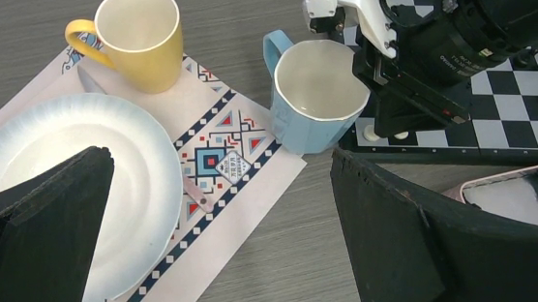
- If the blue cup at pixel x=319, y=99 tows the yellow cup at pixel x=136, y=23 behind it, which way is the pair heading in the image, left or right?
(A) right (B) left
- A
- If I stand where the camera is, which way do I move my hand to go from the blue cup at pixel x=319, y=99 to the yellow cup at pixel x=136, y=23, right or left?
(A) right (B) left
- B
